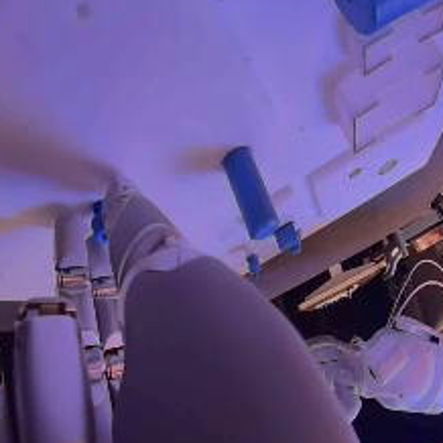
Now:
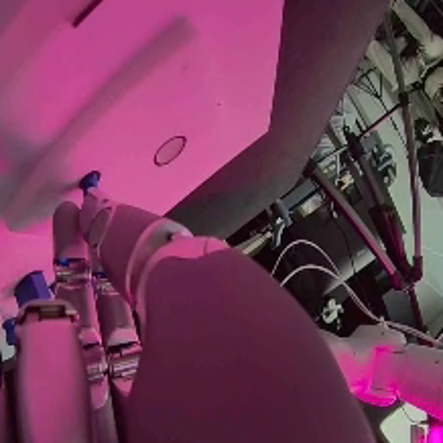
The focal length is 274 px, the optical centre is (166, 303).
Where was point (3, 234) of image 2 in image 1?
[304, 189]
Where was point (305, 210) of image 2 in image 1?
[420, 245]
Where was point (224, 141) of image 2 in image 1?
[404, 168]
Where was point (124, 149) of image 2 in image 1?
[373, 161]
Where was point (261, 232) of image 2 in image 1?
[374, 261]
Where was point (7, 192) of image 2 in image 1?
[327, 164]
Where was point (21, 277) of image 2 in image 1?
[285, 224]
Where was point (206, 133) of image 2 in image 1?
[400, 161]
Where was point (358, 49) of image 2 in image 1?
out of view
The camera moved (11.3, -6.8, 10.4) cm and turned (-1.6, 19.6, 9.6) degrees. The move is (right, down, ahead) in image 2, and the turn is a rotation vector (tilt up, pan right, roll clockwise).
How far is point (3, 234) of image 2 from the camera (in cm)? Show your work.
Same point in image 1: (304, 189)
Lens distortion: too large to triangulate
Estimated depth ≈ 12.8 cm
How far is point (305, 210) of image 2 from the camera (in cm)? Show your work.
Same point in image 1: (420, 245)
Lens distortion: too large to triangulate
Estimated depth ≈ 131.3 cm
